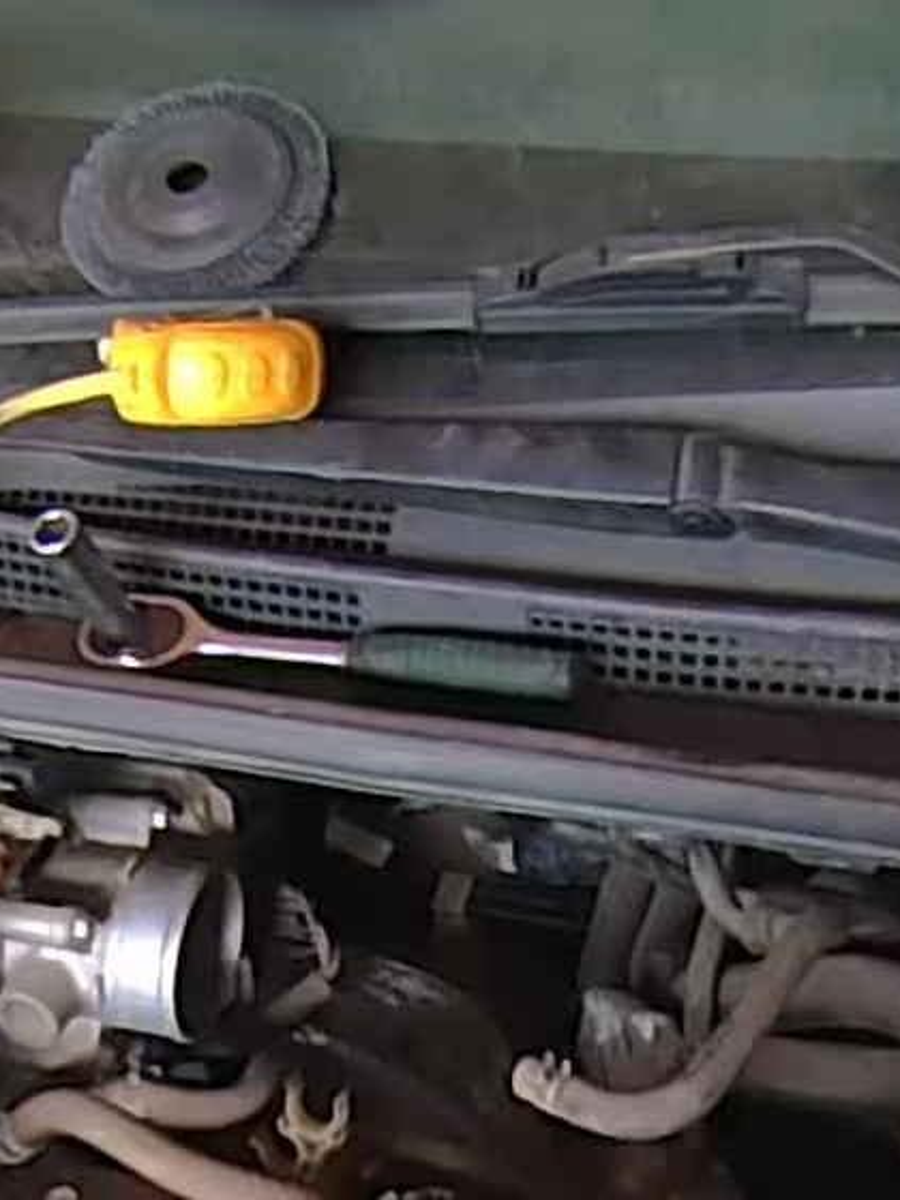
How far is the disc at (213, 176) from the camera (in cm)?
55.8
